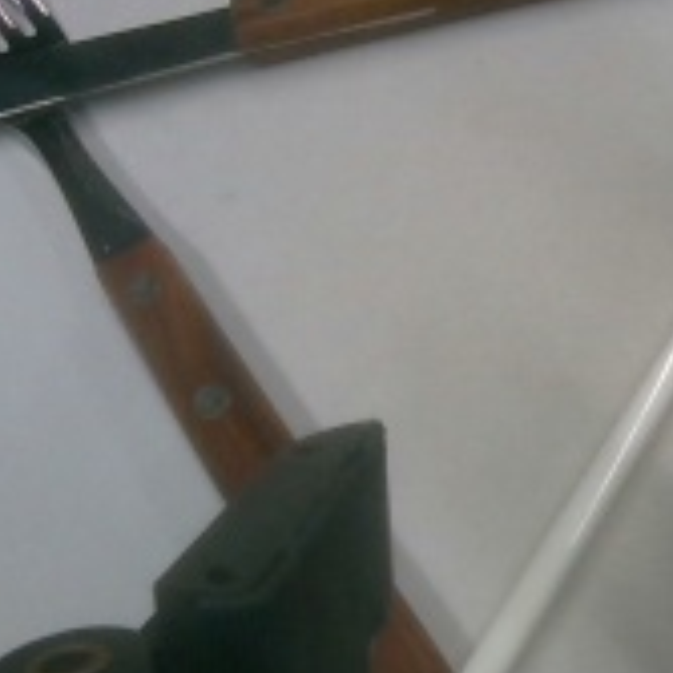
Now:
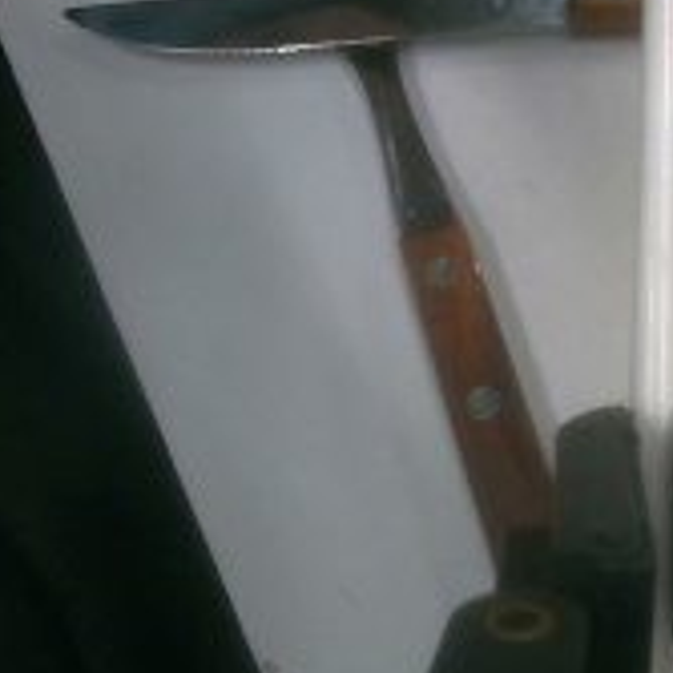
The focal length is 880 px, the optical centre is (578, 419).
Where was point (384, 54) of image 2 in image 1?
[53, 116]
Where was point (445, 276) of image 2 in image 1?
[147, 292]
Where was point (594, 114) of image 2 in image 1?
[283, 123]
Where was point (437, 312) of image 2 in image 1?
[144, 326]
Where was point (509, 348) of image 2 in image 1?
[239, 355]
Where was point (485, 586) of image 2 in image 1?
hidden
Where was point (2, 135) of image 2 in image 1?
out of view
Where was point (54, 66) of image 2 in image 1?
out of view
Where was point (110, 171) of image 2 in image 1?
out of view
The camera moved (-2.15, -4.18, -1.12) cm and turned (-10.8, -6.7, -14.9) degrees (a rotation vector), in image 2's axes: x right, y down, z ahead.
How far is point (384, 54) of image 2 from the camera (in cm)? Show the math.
Match in image 1: (53, 116)
Lens distortion: small
Corrected for the turn = (53, 116) rotated by (10.8, 6.7, 14.9) degrees = (258, -181)
Shift in y = -181 - 54 = -235 px
Pixels from centre = -181 - 419 = -600 px
Depth = (focal length * move down - pixels from centre * move ahead) / shift = (880 * (-4.18) - (-600) * (-1.12)) / (-235) = (-3678.4 - 672) / (-235) = -4350.4 / (-235) = 18.5 cm
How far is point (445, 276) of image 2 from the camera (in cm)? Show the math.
Match in image 1: (147, 292)
Lens distortion: small
Corrected for the turn = (147, 292) rotated by (10.8, 6.7, 14.9) degrees = (315, 31)
Shift in y = 31 - 276 = -245 px
Pixels from centre = 31 - 419 = -388 px
Depth = (focal length * move down - pixels from centre * move ahead) / shift = (880 * (-4.18) - (-388) * (-1.12)) / (-245) = (-3678.4 - 434.56) / (-245) = -4112.96 / (-245) = 16.8 cm
